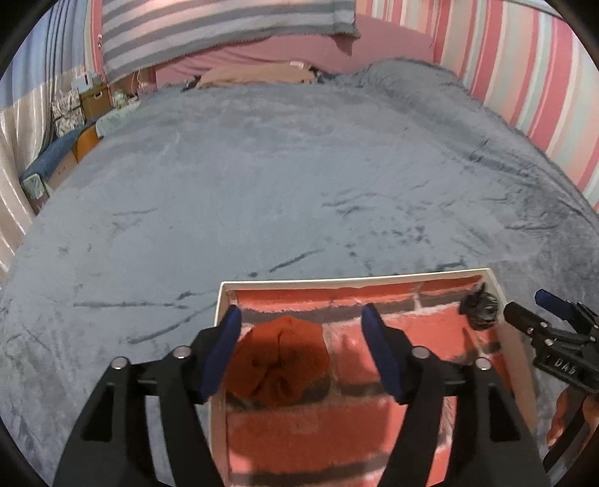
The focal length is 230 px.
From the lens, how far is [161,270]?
9.46 inches

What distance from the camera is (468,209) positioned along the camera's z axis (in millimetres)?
368

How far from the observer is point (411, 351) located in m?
0.077

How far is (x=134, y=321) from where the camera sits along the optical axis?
19.3cm

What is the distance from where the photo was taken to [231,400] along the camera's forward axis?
15.8 centimetres

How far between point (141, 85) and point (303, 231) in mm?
1733

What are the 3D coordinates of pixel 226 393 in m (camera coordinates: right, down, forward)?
(-0.064, 0.127, 0.161)

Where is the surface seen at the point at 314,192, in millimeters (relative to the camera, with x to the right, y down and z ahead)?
(21, -81, 348)

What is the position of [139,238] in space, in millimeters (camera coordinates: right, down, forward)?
(-229, -11, 269)

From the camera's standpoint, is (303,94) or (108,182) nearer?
(108,182)

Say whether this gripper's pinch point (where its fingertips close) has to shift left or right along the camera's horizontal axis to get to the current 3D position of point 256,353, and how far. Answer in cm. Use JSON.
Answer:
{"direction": "left", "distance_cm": 2.9}

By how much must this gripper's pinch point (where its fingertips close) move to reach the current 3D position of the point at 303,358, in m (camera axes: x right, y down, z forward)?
(0.003, 0.044, 0.018)

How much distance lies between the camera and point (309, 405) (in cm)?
16.2

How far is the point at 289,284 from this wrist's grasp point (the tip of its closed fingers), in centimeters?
8.1

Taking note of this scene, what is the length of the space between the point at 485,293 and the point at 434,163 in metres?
0.393

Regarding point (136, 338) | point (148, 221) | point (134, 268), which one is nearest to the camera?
point (136, 338)

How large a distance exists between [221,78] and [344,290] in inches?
51.20

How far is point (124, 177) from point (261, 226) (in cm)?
35.1

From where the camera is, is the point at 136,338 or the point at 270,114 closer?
the point at 136,338

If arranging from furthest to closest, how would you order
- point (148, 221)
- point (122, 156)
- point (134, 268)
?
1. point (122, 156)
2. point (148, 221)
3. point (134, 268)

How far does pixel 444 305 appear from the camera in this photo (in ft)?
0.762

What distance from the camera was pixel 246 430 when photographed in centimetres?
14.1

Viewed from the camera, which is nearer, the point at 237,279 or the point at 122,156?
the point at 237,279

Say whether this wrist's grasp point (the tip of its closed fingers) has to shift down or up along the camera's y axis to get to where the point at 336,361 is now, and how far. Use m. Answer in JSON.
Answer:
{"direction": "down", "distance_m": 0.071}

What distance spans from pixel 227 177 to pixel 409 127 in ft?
2.060

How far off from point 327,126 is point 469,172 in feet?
1.313

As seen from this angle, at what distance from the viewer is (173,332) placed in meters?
0.194
